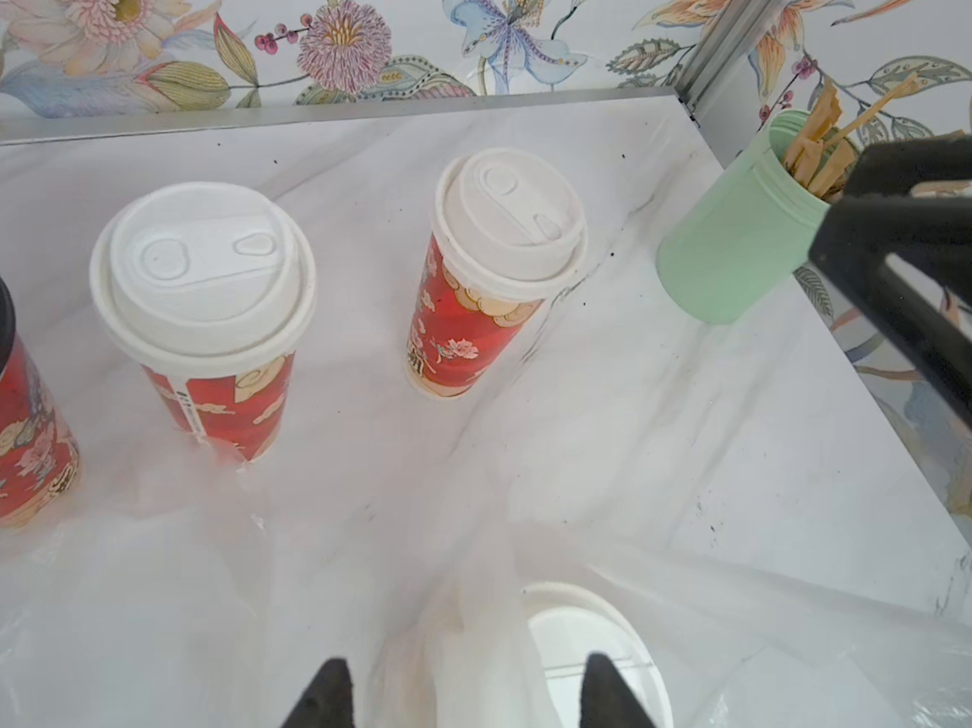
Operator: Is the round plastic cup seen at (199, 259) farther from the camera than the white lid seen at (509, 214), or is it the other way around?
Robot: I think the white lid.
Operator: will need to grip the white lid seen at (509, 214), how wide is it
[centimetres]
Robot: Maybe 8 centimetres.
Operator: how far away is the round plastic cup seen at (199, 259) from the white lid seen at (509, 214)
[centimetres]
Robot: The distance is about 15 centimetres.
